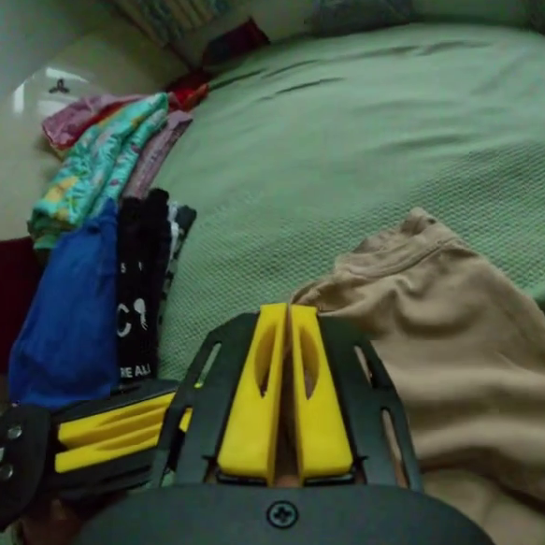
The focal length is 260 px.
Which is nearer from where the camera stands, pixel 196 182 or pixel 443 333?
pixel 443 333

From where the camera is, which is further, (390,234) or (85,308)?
(85,308)

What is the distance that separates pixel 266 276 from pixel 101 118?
958 millimetres

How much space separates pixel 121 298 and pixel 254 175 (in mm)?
298

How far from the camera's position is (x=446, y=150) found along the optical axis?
30.0 cm

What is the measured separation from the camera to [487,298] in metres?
0.181

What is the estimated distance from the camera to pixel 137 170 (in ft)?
2.324

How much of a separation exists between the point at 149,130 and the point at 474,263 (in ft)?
2.926

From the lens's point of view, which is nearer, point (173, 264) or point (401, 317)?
point (401, 317)

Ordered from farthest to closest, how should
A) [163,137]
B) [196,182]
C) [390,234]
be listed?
1. [163,137]
2. [196,182]
3. [390,234]

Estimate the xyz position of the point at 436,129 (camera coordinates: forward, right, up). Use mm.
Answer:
(330, 244, 233)

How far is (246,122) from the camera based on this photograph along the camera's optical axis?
61.5 cm

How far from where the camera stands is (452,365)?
0.176m

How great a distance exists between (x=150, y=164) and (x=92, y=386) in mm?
667

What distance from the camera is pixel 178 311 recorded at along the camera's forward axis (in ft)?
1.238

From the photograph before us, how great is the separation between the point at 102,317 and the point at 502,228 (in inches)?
20.13

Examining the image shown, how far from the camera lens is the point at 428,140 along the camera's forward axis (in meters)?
0.324

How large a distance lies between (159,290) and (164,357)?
0.100 metres

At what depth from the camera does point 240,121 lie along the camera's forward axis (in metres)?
0.636

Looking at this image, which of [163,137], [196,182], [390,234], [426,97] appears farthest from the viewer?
[163,137]

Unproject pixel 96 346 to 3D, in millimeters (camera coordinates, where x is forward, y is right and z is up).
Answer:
(307, -245, -92)

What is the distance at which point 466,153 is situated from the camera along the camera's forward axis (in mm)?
282

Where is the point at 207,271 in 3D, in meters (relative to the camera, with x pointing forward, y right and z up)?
(0.385, -0.097, 0.003)
